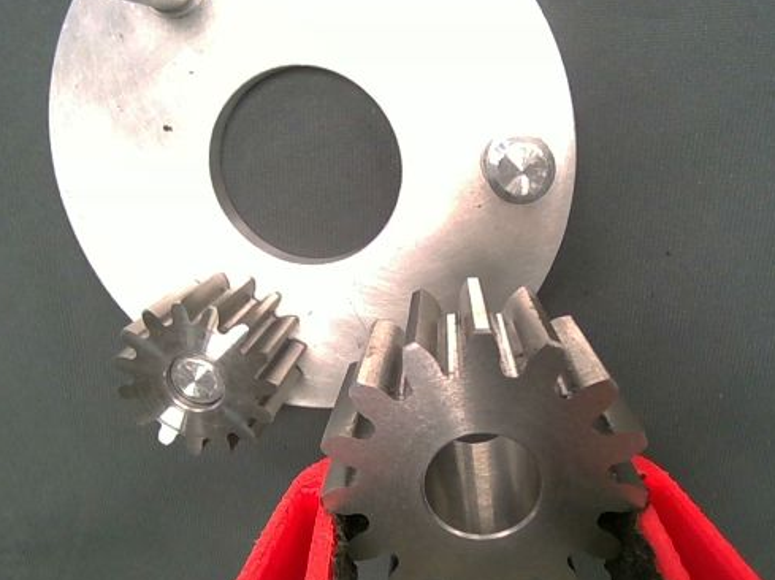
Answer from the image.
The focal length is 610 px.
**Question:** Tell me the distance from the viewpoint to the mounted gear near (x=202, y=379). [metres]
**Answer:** 0.146 metres

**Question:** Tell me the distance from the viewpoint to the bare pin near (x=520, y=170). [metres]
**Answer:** 0.146 metres

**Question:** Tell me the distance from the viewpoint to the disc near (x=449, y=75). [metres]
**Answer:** 0.143 metres

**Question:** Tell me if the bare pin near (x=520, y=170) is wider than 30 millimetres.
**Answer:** No

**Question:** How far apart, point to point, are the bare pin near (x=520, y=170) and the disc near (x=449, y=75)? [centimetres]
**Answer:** 2.8 centimetres

